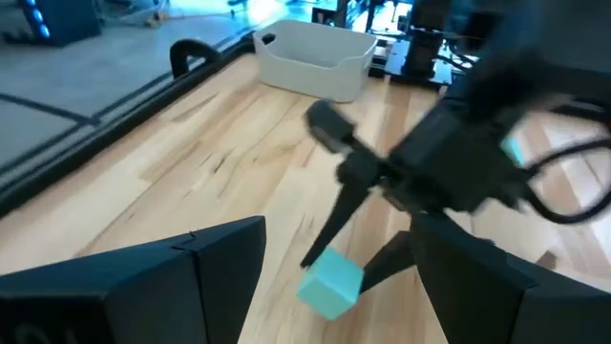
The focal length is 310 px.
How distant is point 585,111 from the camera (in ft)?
1.79

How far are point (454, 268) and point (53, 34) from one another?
137.68 inches

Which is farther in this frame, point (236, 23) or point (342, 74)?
point (236, 23)

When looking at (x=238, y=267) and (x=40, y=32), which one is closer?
(x=238, y=267)

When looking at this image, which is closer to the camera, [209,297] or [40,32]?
[209,297]

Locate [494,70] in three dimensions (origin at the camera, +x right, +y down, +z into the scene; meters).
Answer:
(0.105, -0.059, 0.173)

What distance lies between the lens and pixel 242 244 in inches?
3.27

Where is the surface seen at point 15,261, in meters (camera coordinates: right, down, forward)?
(-0.260, 0.076, 0.272)

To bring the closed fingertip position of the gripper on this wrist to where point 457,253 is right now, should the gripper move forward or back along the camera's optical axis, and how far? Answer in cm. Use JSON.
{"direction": "back", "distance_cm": 3.3}

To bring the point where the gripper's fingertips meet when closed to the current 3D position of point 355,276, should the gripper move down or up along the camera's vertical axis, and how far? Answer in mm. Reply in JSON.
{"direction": "down", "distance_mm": 52}

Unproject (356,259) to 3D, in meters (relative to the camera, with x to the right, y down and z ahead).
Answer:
(0.046, 0.081, 0.298)

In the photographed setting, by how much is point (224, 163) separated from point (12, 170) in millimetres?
1706

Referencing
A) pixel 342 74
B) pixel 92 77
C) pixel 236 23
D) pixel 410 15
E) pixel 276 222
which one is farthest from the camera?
pixel 236 23

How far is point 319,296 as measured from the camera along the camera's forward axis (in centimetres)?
21.1

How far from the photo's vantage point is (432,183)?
0.622 feet

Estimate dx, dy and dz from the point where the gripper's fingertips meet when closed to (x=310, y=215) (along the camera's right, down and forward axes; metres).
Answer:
(-0.008, 0.024, 0.224)

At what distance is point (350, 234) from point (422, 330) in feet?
0.35

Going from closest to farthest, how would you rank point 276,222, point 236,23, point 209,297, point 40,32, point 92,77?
point 209,297, point 276,222, point 92,77, point 40,32, point 236,23

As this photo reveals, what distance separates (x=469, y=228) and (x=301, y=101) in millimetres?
321

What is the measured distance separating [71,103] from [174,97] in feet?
6.57

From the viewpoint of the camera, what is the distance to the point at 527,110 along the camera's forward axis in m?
0.17

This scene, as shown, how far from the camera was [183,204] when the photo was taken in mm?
334

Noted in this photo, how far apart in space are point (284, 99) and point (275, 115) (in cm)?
5.3

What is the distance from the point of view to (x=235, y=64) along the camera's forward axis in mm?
614

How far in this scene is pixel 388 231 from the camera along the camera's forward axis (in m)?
0.33

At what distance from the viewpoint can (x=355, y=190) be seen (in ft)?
0.71

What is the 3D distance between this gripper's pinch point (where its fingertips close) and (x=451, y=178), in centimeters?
10.5
